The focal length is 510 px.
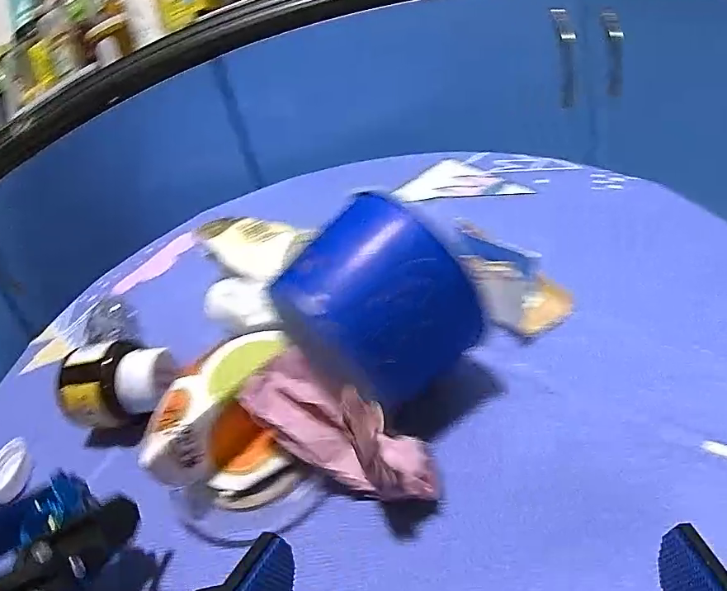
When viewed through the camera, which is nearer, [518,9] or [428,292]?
[428,292]

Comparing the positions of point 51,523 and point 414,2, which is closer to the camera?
point 51,523

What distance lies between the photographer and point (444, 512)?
16.3cm

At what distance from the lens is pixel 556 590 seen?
0.416 ft

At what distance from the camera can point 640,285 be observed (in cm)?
23.4

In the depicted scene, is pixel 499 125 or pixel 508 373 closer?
pixel 508 373

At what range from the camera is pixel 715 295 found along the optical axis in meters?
0.21

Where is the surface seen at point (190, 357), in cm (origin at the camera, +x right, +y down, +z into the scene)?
(-10.3, 3.2, 28.6)

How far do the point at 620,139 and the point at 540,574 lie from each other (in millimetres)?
560

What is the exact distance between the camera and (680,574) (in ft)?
0.26

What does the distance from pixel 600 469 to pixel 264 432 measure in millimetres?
133

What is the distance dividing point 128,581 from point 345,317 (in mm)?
145

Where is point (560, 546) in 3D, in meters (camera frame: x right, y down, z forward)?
(0.062, 0.080, 0.139)

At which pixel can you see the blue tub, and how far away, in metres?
(382,309), 0.166 metres

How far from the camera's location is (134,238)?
0.55m

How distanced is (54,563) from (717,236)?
36.0cm

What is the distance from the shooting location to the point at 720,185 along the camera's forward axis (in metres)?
0.58

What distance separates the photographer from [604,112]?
523 millimetres
